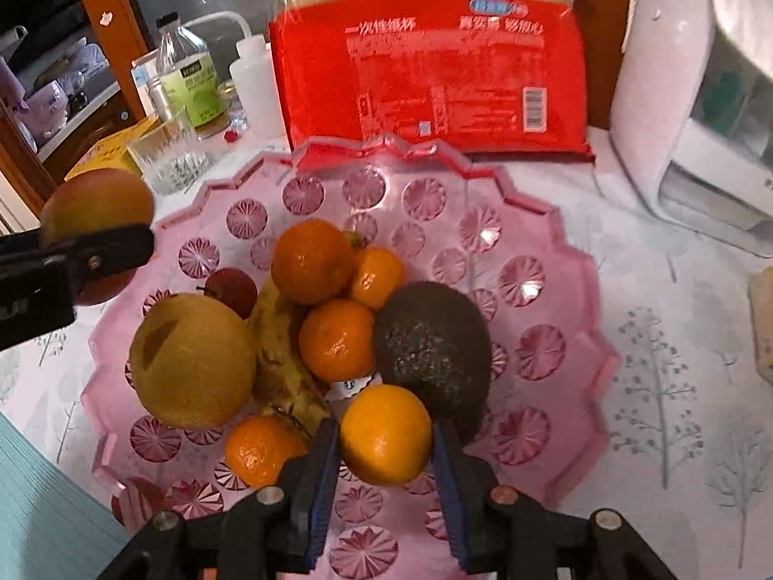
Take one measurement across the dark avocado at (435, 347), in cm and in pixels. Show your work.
Real span ≈ 6.1 cm
Endpoints: (383, 306), (488, 388)
Span in pixels = sqrt((488 - 383)^2 + (388 - 306)^2) = 133 px
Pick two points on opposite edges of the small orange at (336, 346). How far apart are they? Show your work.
Real span ≈ 4.4 cm
Endpoints: (336, 299), (336, 381)
Span in pixels = 381 - 299 = 82 px
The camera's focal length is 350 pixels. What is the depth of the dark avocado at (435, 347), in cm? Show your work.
Depth = focal length * real span / span in pixels = 350 * 6.1 / 133 = 16.1 cm
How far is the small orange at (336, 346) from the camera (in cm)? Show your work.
Depth = focal length * real span / span in pixels = 350 * 4.4 / 82 = 18.8 cm
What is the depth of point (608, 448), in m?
0.174
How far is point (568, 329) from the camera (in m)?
0.152
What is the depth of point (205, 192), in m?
0.209
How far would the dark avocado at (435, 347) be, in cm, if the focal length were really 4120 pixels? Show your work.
Depth = focal length * real span / span in pixels = 4120 * 6.1 / 133 = 189.0 cm
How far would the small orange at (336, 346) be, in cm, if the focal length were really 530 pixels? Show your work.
Depth = focal length * real span / span in pixels = 530 * 4.4 / 82 = 28.4 cm
